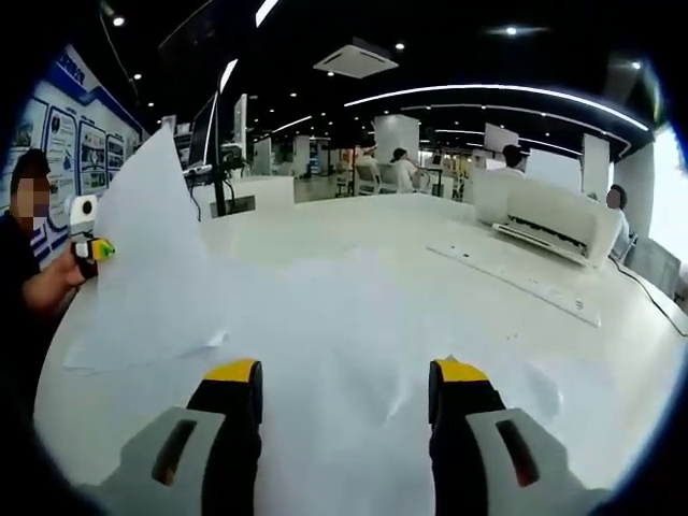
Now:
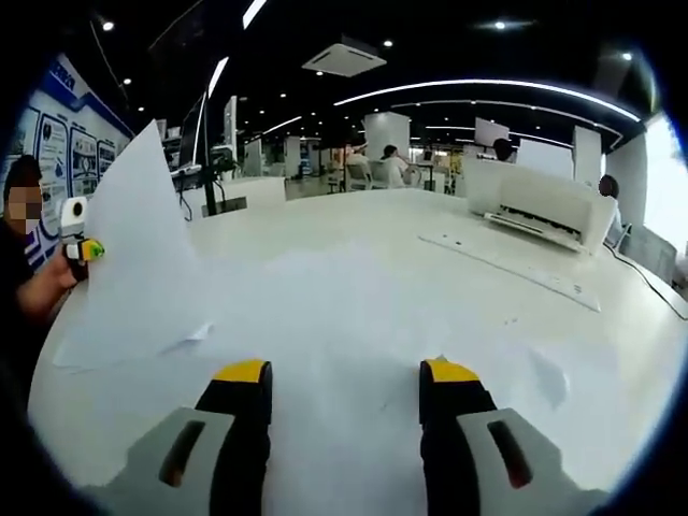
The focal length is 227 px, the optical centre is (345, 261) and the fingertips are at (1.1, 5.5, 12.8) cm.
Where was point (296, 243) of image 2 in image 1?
[309, 249]
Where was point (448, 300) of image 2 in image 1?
[455, 312]
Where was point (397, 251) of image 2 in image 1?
[408, 261]
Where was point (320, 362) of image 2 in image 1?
[328, 369]
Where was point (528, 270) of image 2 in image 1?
[532, 284]
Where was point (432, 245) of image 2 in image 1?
[439, 256]
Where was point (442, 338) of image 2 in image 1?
[447, 344]
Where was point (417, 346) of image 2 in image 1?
[422, 356]
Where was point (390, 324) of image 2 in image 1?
[399, 333]
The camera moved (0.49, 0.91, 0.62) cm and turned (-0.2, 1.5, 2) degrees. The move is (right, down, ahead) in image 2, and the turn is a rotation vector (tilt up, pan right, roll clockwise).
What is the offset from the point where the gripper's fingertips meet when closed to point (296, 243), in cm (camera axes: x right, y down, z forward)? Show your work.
Same point in image 1: (309, 249)
Lens distortion: small
Corrected for the turn = (309, 249) rotated by (0.2, -1.5, -2) degrees = (302, 250)
Shift in y = 250 - 243 = 7 px, too small to triangulate
Depth ≈ 31.1 cm
Right of the camera ≈ -6.9 cm
Down from the camera ≈ -2.5 cm
Offset = (right, down, depth) - fingertips = (-6.9, -2.5, 31.1) - (1.1, 5.5, 12.8) = (-8.0, -8.0, 18.3) cm
Would the fingertips close on that exact spot? no
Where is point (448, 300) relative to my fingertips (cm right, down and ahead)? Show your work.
Same point in image 1: (455, 312)
Lens distortion: small
Corrected for the turn = (455, 312) rotated by (0.2, -1.5, -2) degrees = (449, 307)
Shift in y = 307 - 300 = 7 px, too small to triangulate
Depth ≈ 18.1 cm
Right of the camera ≈ 9.0 cm
Down from the camera ≈ 3.4 cm
Offset = (right, down, depth) - fingertips = (9.0, 3.4, 18.1) - (1.1, 5.5, 12.8) = (7.9, -2.1, 5.3) cm
Would the fingertips close on that exact spot? no
